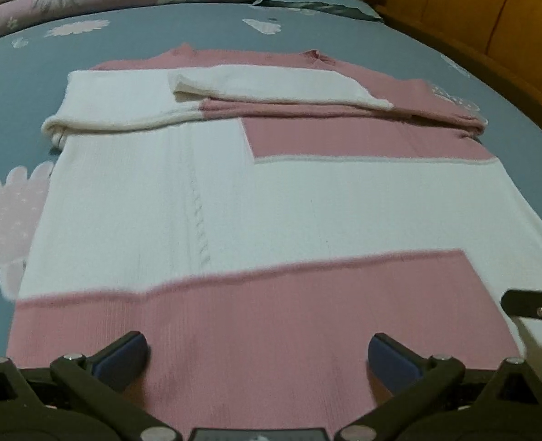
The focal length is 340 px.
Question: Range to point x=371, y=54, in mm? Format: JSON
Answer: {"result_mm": 590}

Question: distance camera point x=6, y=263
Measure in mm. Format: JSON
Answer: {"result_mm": 162}

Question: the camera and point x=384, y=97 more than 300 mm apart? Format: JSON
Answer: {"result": true}

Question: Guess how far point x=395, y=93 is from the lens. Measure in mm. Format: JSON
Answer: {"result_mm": 388}

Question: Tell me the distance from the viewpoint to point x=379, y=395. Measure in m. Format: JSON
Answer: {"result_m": 0.141}

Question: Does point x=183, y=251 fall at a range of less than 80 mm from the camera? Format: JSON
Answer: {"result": false}

